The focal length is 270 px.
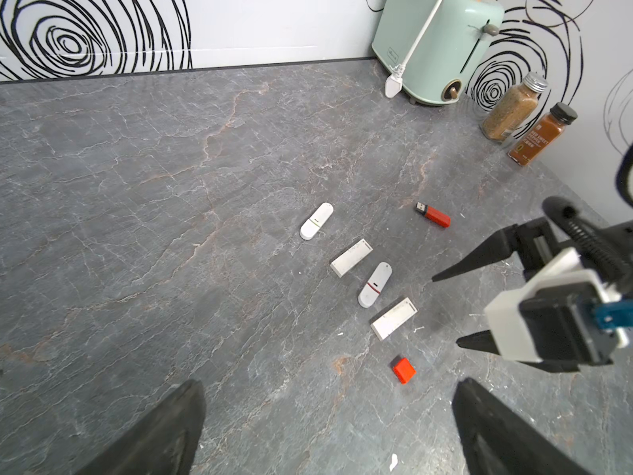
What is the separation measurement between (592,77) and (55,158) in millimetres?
872

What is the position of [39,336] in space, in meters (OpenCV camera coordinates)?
(-0.206, 0.069, 0.206)

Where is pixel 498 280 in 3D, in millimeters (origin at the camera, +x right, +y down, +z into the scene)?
(252, 55, 355)

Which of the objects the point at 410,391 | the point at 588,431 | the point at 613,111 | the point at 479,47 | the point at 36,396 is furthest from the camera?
the point at 613,111

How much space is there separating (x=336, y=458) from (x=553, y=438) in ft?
0.772

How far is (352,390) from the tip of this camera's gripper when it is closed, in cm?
16.7

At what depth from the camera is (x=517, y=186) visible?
487 millimetres

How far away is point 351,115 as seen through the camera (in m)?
0.463

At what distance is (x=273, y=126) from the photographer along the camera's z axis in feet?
1.294

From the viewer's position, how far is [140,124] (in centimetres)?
33.2

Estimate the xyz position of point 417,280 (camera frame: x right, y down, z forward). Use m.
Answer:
(0.124, 0.049, 0.319)

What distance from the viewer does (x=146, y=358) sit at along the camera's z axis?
0.704ft

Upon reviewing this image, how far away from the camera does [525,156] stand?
51.5 centimetres

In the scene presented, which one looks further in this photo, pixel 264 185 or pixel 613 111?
pixel 613 111

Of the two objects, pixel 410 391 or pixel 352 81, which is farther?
pixel 352 81

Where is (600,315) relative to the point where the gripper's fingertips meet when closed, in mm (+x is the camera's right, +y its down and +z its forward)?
(148, -13, 40)

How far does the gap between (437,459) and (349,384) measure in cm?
9.6

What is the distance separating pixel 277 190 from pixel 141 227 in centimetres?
14.7

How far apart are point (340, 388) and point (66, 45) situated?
0.500 metres

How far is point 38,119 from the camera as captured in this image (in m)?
0.300

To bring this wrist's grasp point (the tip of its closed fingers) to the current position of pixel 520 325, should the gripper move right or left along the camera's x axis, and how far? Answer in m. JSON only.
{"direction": "right", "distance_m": 0.107}

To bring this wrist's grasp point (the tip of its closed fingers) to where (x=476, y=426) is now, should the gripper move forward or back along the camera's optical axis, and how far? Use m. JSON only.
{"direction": "back", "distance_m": 0.017}

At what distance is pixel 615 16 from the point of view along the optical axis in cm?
46.2

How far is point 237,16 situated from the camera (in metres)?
0.436

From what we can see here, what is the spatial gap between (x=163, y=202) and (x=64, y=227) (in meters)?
0.081

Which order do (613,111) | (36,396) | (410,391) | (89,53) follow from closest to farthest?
(36,396) → (410,391) → (89,53) → (613,111)

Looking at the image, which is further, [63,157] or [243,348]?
[63,157]
